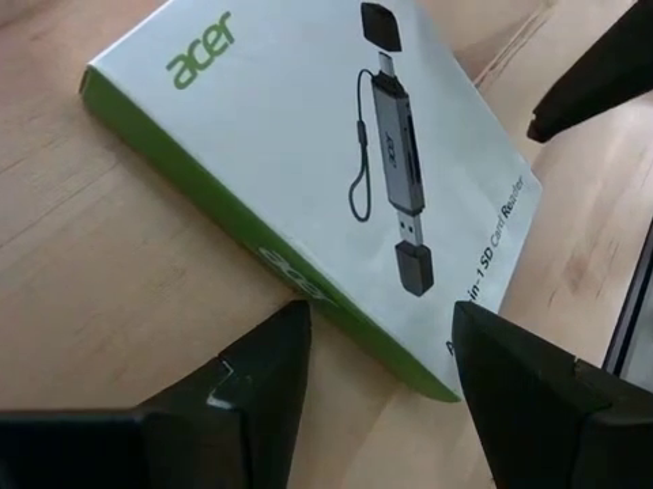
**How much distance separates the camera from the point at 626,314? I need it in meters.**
0.217 meters

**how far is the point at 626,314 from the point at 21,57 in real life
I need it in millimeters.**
259 millimeters

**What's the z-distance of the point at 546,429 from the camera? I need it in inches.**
2.5 inches

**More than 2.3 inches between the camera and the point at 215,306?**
yep

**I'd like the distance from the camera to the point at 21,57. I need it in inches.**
3.4 inches

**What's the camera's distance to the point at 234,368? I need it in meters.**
0.072 meters

